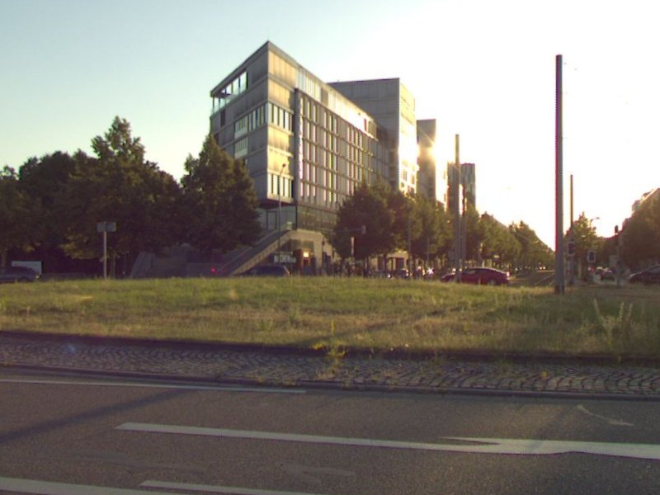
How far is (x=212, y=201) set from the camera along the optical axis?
69.6 m

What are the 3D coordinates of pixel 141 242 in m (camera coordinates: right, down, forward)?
(-15.23, -0.34, 65.21)

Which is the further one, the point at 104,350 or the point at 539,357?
the point at 104,350

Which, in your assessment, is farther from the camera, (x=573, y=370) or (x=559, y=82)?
(x=559, y=82)

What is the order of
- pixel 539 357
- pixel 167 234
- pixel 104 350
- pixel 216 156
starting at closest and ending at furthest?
pixel 539 357
pixel 104 350
pixel 167 234
pixel 216 156

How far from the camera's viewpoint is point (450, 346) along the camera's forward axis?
35.7 feet

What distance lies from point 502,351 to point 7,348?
6.83 m

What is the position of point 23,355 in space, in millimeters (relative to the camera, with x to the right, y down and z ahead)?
(-4142, 1424, 10856)

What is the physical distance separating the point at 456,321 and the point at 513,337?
2880 millimetres

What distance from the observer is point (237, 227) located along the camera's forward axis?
231ft

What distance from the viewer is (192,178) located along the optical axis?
71.4m

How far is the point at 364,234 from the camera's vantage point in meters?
76.7

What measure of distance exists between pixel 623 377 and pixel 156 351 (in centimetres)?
590

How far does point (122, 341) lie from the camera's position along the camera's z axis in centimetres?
1191

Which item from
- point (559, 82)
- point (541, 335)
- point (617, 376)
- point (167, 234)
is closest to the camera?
point (617, 376)

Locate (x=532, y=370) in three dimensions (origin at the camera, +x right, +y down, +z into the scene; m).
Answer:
(2.33, 1.38, 9.80)

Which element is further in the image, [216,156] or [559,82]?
[216,156]

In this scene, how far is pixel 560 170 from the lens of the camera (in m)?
30.4

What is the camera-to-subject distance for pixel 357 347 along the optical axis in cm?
1079

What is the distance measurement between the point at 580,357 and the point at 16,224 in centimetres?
5666

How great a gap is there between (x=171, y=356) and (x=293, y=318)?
4.91m

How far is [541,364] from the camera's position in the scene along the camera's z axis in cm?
1013

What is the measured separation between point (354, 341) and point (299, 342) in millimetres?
781
